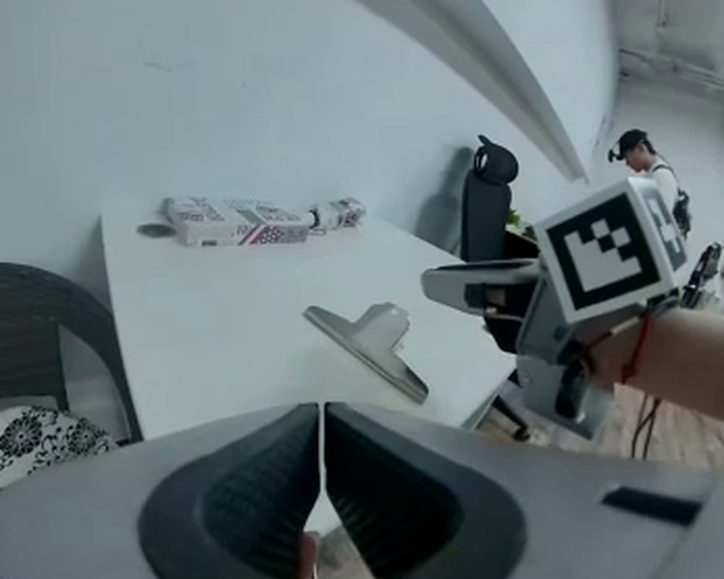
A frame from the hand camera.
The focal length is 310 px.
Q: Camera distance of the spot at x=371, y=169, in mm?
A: About 911 mm.
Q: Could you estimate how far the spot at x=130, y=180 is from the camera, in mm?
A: About 463 mm.
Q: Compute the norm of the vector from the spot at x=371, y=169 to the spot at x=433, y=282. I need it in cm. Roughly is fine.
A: About 73 cm.
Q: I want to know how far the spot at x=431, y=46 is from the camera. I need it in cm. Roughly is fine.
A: About 83 cm.
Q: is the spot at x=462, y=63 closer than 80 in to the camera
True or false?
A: True.
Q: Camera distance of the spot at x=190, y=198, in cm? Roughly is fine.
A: About 56 cm.
